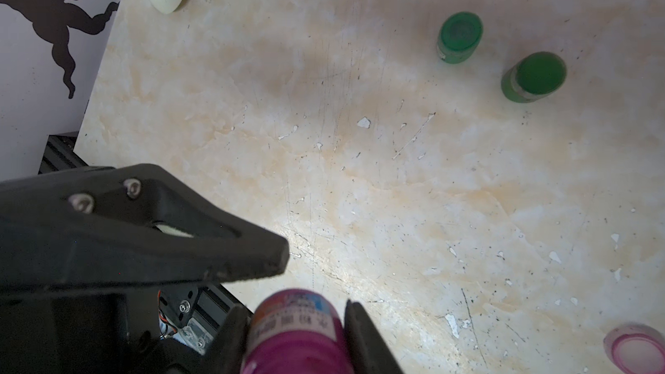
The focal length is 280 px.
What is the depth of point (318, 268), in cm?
32.5
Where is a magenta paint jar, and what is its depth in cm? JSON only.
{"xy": [297, 373], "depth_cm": 7.0}
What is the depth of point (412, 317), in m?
0.285
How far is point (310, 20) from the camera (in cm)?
33.1
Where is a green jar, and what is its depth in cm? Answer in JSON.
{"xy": [533, 80], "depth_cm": 22.2}
